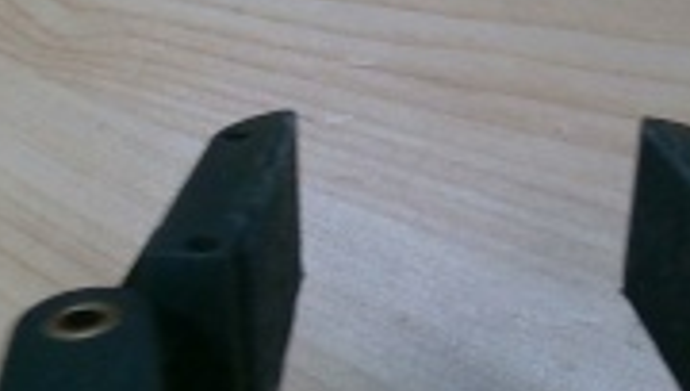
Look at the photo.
What's nearer the camera in this picture, point [101, 212] or point [281, 147]?
=> Point [281, 147]
How far is point [550, 13] from me, looking through this camera? A rough figure will do.
=> ~18 cm
What's the z-distance of point [622, 216] from the camera? A rough figure will do.
=> ~15 cm
distance from camera to point [596, 277]? A rough figure will do.
=> ~14 cm
the depth at point [9, 228]? A rough figure will do.
=> ~16 cm
How far away from the viewer does point [13, 239] sit? A rough figure will do.
=> ~16 cm
how far apart point [550, 13] and point [9, 228]
A rough figure will do.
=> ~12 cm
